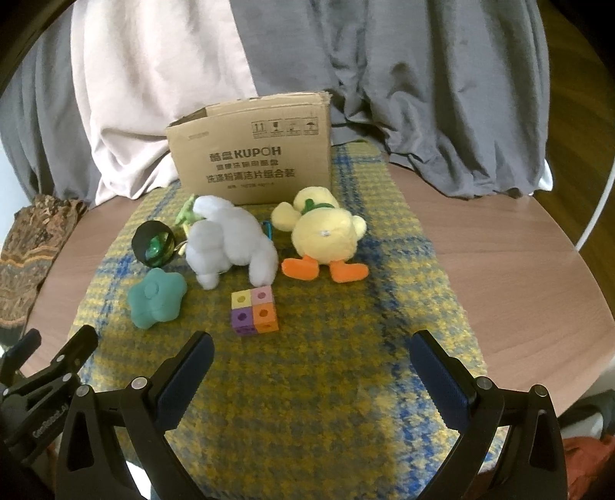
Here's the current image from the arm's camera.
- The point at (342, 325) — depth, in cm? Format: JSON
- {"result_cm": 21.1}
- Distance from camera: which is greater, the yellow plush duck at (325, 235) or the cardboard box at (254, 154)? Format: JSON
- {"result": "cardboard box"}
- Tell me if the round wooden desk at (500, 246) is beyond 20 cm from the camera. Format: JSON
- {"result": true}
